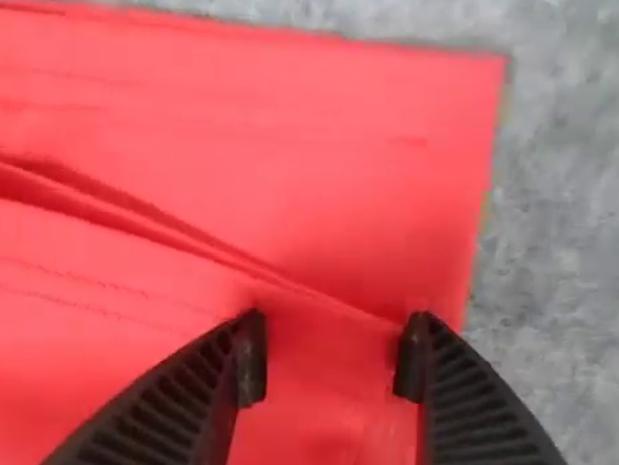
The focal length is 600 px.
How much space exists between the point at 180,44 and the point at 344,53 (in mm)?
31

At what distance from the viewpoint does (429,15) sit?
0.374 feet

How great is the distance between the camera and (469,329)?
5.10 inches

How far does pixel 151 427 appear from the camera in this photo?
0.094 meters

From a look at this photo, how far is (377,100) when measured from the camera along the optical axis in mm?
117

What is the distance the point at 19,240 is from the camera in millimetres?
120

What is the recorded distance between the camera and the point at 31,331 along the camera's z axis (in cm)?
12.4

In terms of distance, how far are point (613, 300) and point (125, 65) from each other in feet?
0.368

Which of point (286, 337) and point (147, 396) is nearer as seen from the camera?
point (147, 396)

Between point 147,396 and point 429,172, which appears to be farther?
point 429,172

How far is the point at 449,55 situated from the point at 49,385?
0.105m

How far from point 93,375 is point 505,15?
0.109 m

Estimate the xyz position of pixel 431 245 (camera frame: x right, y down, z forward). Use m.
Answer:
(0.025, 0.003, 0.123)

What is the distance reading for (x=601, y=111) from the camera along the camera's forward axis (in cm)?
12.1

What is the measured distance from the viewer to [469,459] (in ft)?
0.279

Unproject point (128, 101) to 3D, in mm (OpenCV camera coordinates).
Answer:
(-35, -25, 116)

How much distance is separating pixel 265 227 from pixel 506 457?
6.1 cm

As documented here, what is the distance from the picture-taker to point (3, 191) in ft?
0.386

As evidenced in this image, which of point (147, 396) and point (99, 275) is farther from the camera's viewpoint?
point (99, 275)

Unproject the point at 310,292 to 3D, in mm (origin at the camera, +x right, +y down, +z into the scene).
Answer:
(0, 12, 123)

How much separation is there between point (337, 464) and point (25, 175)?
87mm
